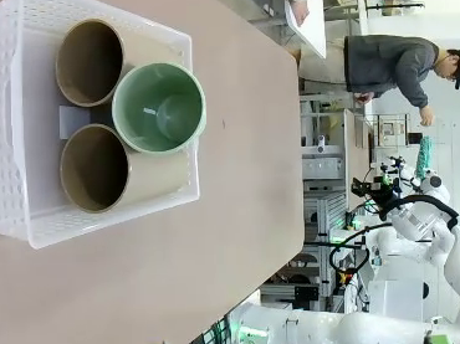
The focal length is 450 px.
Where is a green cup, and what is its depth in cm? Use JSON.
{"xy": [159, 109], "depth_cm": 44.5}
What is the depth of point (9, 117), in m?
0.300
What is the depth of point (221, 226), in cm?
79.8
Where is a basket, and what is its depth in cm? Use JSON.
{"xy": [6, 144], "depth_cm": 29.8}
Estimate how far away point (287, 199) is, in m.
1.194
